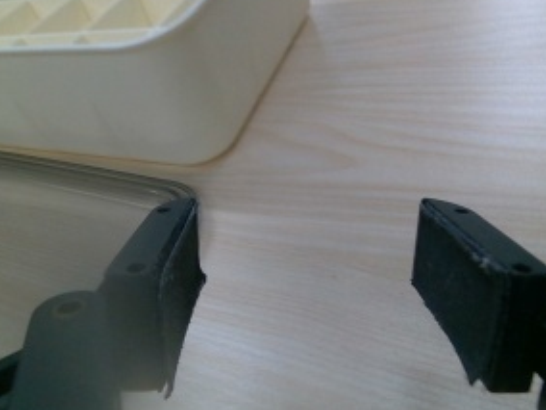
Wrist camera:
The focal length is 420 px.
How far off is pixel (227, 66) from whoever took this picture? 20.2 centimeters from the camera.
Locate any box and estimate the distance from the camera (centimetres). (102, 87), 19.0 centimeters
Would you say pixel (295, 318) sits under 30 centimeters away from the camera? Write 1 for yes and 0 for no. 1
